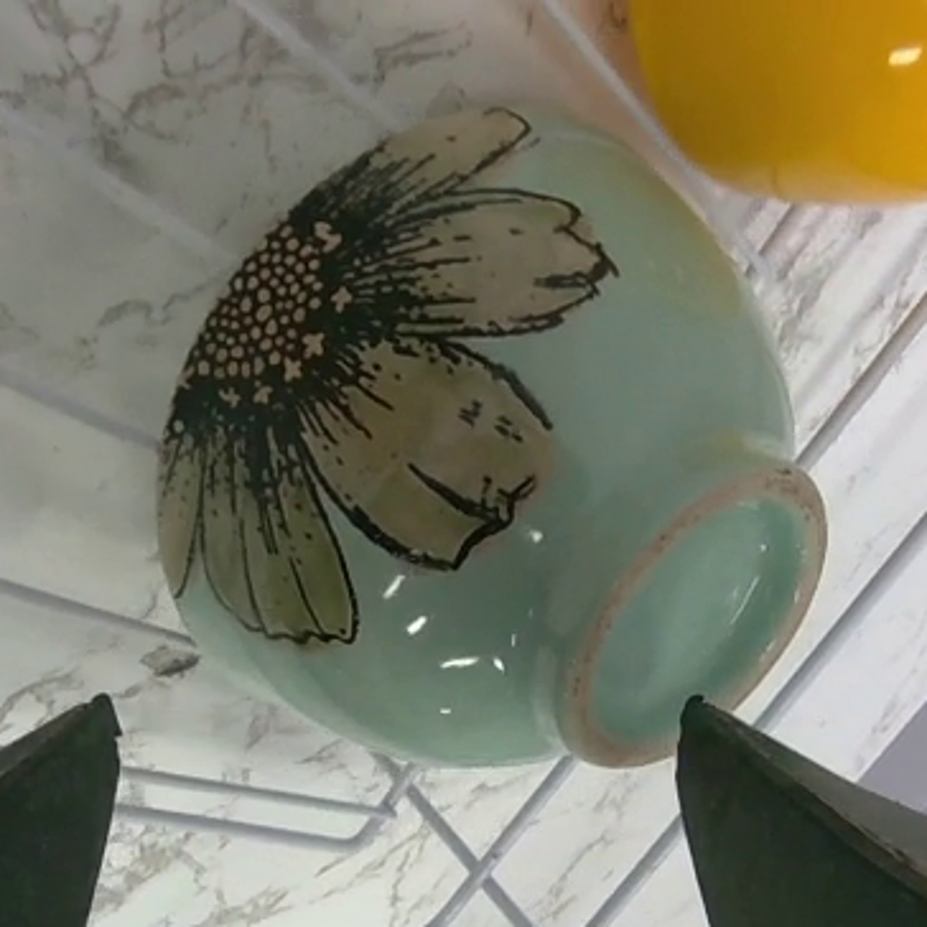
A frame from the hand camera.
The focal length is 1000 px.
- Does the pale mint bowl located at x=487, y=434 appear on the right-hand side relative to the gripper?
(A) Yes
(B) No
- A
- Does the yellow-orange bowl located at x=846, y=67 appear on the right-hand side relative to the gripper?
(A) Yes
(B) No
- A
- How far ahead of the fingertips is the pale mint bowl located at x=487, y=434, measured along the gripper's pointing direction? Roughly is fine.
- 2 cm.
